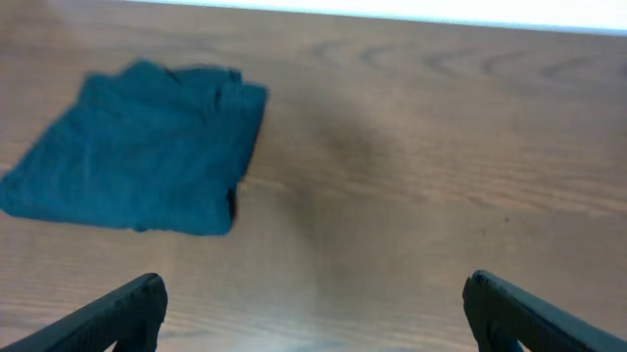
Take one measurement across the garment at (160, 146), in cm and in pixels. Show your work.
True size ≈ 27.3 cm
Edge pixels: (44, 134), (250, 156)
Size in pixels = √((250 − 44)² + (156 − 134)²) = 207 px
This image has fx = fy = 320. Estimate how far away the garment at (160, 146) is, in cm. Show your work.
Depth = focal length × true size ÷ size in pixels = 320 × 27.3 ÷ 207 = 42.2 cm
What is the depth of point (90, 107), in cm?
43.2
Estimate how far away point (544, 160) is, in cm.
46.7
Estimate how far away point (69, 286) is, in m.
0.38
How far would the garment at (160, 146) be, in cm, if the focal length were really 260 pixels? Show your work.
Depth = focal length × true size ÷ size in pixels = 260 × 27.3 ÷ 207 = 34.3 cm
